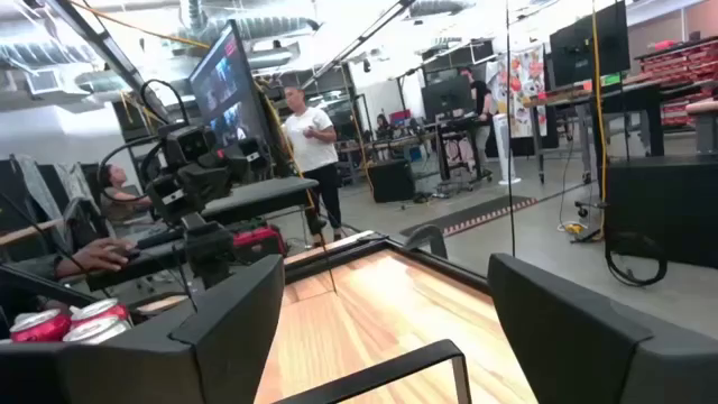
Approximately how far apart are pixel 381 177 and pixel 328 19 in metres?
2.306

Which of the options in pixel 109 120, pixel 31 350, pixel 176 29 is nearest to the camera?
pixel 31 350

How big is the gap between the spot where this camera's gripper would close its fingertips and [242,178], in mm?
484

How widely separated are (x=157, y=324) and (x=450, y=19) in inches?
233.17

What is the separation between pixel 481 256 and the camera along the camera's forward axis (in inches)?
104.47

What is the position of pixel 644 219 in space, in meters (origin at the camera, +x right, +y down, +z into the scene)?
(1.564, 0.081, 1.947)

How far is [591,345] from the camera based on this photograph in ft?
0.215

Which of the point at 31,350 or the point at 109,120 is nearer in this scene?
the point at 31,350

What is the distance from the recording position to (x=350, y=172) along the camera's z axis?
5687 mm

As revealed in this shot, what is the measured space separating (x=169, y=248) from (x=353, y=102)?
4.581 metres

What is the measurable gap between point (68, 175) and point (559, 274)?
16.072 ft

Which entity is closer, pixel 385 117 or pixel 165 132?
pixel 165 132

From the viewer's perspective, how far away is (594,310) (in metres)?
0.068

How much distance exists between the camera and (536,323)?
0.270 feet

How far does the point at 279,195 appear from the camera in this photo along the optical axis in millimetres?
1158

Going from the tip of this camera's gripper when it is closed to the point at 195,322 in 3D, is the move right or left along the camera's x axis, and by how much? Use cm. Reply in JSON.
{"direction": "left", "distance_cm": 3.9}

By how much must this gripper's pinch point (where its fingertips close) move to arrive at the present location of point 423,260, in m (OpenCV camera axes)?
(0.117, 0.089, 0.583)

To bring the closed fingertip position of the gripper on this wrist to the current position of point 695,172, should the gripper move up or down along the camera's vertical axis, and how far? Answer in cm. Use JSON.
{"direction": "up", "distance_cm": 17.8}

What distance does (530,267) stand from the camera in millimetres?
91

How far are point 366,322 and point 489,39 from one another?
18.433ft

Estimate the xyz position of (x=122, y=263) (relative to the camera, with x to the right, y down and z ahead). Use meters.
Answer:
(-0.669, 0.168, 1.030)

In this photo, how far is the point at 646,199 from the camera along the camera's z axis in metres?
1.931

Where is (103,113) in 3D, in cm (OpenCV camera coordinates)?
(-316.3, -113.4, 449.5)

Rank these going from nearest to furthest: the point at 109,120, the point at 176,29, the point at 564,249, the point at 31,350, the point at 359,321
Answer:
the point at 31,350, the point at 359,321, the point at 564,249, the point at 176,29, the point at 109,120

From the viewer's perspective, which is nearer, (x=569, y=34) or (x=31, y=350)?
(x=31, y=350)

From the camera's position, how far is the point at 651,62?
3923 millimetres

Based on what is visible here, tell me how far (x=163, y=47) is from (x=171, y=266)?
4.080 m
